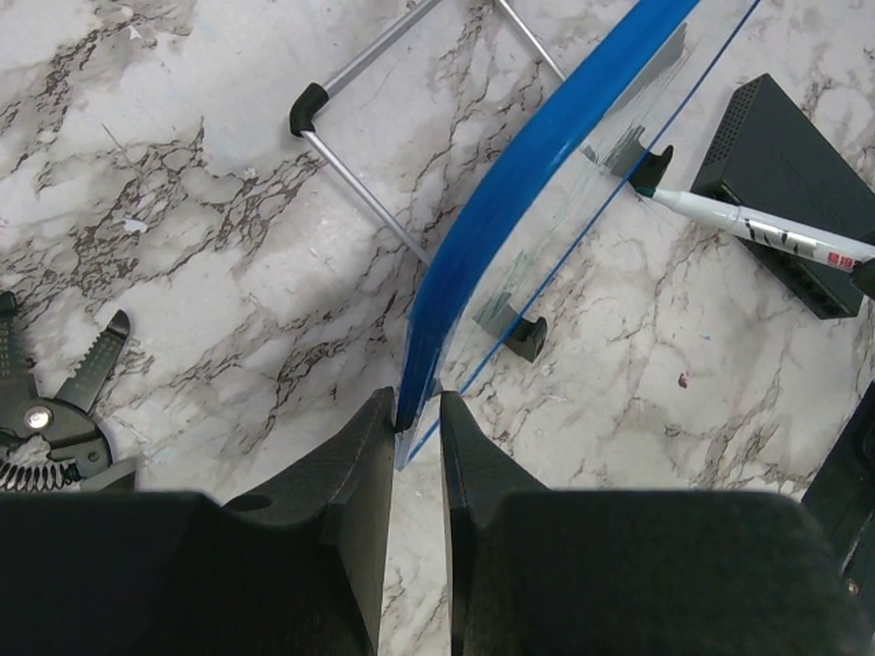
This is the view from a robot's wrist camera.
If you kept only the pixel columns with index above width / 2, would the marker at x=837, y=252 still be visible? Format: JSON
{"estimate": "yes"}
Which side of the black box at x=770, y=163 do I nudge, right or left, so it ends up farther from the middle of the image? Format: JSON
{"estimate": "left"}
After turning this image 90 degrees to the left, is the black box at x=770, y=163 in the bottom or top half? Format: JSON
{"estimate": "top"}
